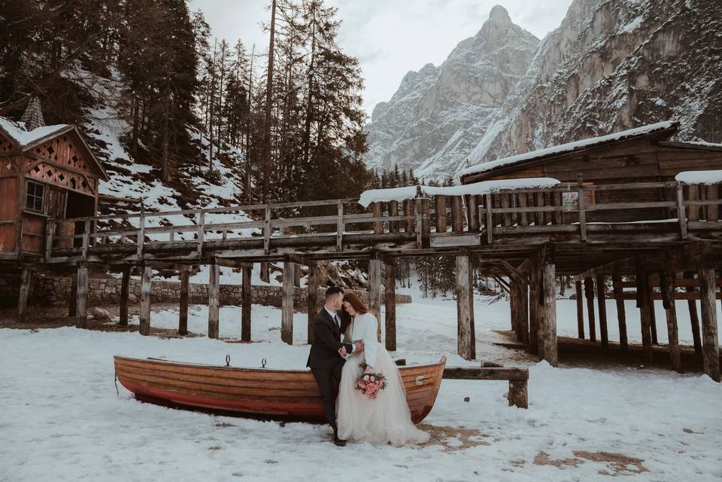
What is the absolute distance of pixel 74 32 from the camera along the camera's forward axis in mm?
27422

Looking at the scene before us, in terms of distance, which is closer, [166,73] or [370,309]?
[370,309]

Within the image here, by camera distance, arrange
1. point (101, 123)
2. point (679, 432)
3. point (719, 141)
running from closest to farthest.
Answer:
1. point (679, 432)
2. point (101, 123)
3. point (719, 141)

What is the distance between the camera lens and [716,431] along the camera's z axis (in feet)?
22.7

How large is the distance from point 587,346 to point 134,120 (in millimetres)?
39345

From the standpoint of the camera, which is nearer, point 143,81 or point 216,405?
point 216,405

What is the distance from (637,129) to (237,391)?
15.6 metres

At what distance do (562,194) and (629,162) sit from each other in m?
3.90

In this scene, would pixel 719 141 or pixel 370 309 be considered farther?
pixel 719 141

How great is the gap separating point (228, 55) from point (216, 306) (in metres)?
48.6

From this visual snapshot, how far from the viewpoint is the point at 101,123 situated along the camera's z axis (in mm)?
37625

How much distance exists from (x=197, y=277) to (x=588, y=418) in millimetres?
21643

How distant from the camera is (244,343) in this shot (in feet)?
50.8

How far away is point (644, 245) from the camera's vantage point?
484 inches

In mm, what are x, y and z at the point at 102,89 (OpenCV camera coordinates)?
(-24104, -14140, 40781)

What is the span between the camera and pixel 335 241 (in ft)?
46.8

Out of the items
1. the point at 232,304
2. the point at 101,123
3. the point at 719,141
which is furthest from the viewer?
the point at 719,141

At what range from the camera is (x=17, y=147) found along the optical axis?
1702 centimetres

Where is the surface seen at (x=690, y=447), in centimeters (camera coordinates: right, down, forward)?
(457, 287, 607)

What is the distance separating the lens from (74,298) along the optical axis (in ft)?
63.1

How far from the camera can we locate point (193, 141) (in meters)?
49.2

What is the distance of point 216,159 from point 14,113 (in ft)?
68.2

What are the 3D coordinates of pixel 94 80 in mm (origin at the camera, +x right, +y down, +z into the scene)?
(-19272, -11552, 31594)
